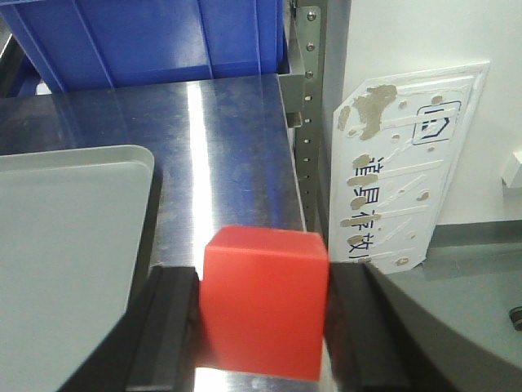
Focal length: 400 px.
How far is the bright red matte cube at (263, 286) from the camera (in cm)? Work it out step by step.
Physical size ≈ 3.8 cm
Edges: (256, 372), (269, 228)
Size in the image = sqrt((269 - 256)^2 + (372 - 228)^2) = 145 px
Distance from the camera = focal length * physical size / size in the image = 400 * 3.8 / 145 = 10.5 cm
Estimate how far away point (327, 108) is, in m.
0.86
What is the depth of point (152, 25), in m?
0.48
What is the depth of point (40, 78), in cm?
63.1
